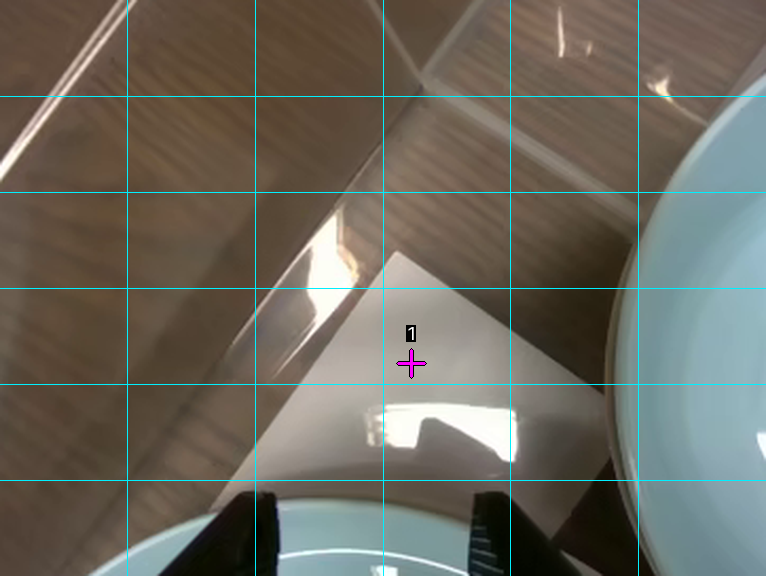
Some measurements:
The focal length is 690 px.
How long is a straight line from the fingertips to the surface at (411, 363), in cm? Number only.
8.6
